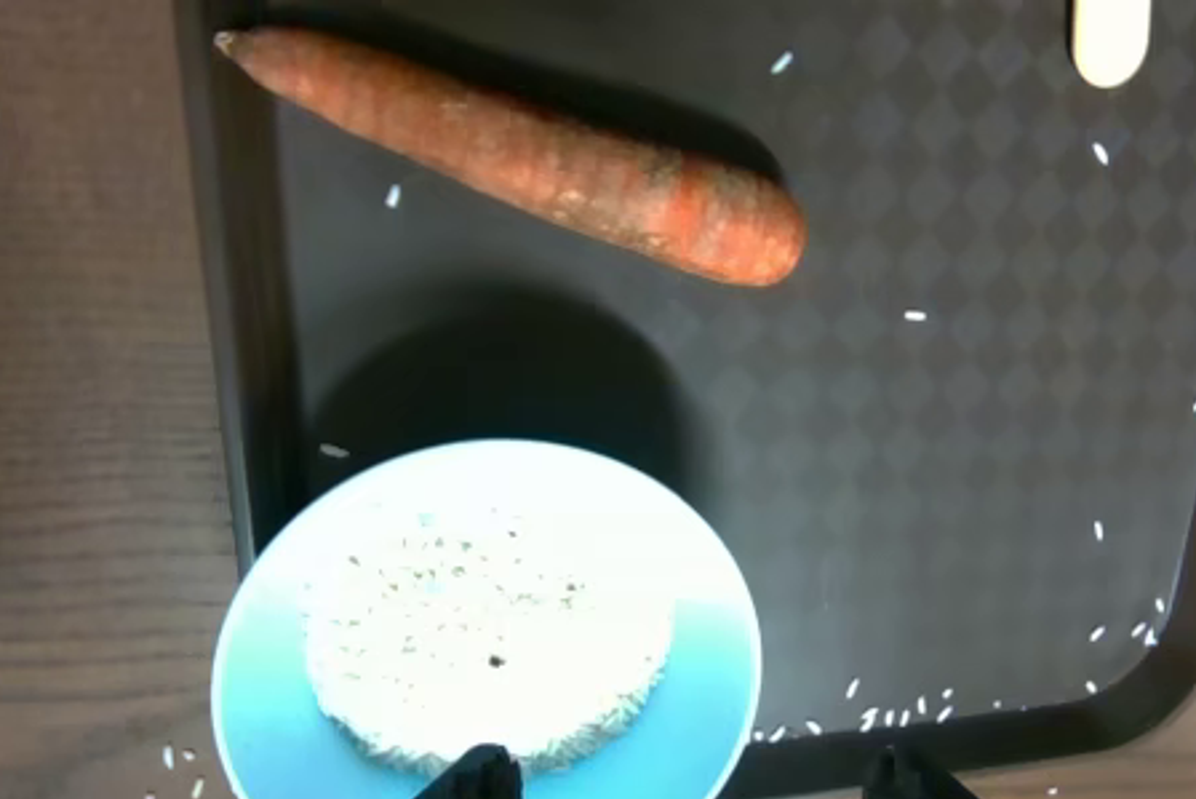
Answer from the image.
(1) Within the frame, could more equal-width items be lined up side by side to the left of the tray at (909,452) than to its right?
Solution: yes
(2) Would a gripper starting at the left edge of the image have less or more risk of hitting the tray at (909,452) than one at the right edge?
Solution: less
